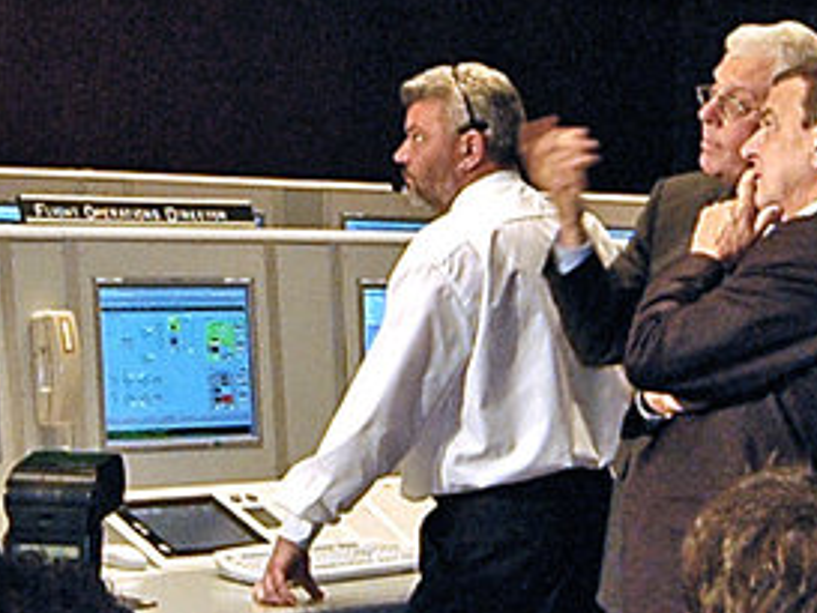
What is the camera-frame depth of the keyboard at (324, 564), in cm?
357.5
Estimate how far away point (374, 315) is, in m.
3.992
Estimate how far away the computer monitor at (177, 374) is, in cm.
376.2
